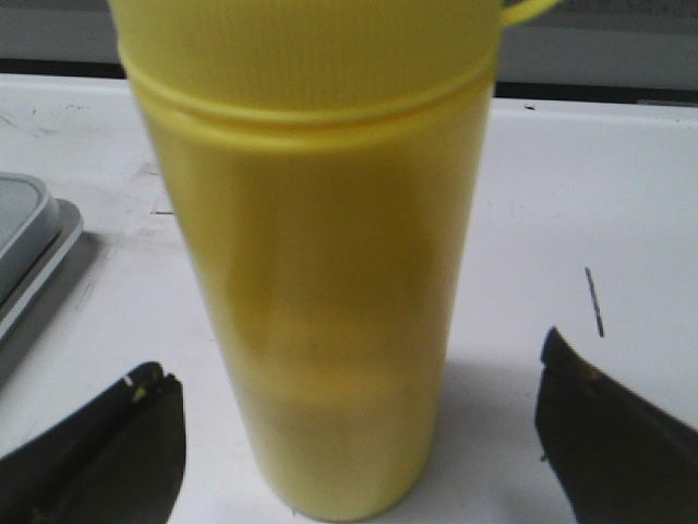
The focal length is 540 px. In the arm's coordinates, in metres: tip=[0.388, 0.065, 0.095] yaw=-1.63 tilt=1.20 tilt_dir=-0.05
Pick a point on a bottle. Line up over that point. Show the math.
Bottle: at (328, 218)
Spot straight below the gripper: (359, 396)
Offset right in the image ≈ -0.003 m
Offset up in the image ≈ 0.002 m
Image right, in the arm's axes = (cos(yaw), sin(yaw)) = (cos(-1.63), sin(-1.63)) = (-0.059, -0.998)
Image up, in the arm's axes = (-sin(yaw), cos(yaw)) = (0.998, -0.059)
Move = offset right · image right + offset up · image up = -0.003 · (-0.059, -0.998) + 0.002 · (0.998, -0.059) = (0.002, 0.003) m
Target = tip + move = (0.388, 0.065) + (0.002, 0.003) = (0.390, 0.068) m
Length of the move = √(0.002² + 0.003²) = 0.004 m
Already lined up (within 0.02 m)? 0.004 < 0.02, so yes
